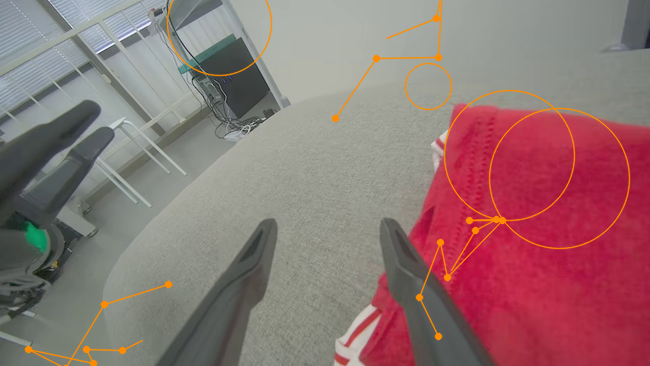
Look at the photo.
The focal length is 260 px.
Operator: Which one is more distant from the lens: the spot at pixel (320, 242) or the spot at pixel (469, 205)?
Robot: spot at pixel (320, 242)
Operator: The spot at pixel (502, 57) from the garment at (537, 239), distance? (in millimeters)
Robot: 632
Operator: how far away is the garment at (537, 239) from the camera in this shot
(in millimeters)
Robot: 88
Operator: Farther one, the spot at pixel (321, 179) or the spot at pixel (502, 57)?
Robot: spot at pixel (502, 57)
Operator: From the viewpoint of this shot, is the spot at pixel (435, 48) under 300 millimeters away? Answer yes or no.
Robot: No
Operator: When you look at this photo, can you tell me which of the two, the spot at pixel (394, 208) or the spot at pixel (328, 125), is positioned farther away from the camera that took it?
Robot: spot at pixel (328, 125)
